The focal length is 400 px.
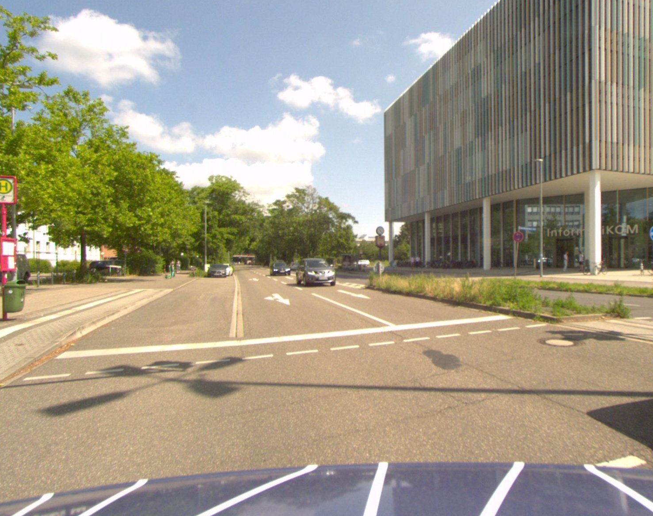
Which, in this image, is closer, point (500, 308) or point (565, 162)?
point (500, 308)

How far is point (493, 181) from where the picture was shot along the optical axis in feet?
134

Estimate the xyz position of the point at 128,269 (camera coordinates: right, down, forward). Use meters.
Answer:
(-18.07, 1.11, 40.98)

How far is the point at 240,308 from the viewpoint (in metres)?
15.2

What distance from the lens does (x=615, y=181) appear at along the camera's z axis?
3191 centimetres

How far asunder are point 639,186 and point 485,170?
48.1ft

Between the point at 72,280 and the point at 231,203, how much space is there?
4694 cm

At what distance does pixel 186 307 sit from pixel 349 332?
833cm

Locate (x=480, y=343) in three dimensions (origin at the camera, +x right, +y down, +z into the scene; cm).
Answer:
(298, 164, 731)

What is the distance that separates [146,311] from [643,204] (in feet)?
139

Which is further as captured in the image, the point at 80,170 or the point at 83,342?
the point at 80,170

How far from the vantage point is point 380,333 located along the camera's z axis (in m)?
8.79

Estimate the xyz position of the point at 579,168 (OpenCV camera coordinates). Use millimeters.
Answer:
(20303, -7154, 29471)

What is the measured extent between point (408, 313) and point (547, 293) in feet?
33.3

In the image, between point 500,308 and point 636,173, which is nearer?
point 500,308

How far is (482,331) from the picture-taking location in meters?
8.55

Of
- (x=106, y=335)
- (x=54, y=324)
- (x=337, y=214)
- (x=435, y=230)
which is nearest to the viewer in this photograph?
(x=106, y=335)

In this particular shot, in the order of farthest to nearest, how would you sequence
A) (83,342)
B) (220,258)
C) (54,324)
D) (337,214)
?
(337,214), (220,258), (54,324), (83,342)

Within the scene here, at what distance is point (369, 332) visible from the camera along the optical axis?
29.9ft

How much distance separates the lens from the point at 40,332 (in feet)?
31.1

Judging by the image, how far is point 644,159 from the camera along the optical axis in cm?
2866

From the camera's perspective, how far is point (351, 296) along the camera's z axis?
1719 centimetres

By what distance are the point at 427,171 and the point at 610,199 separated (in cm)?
2338
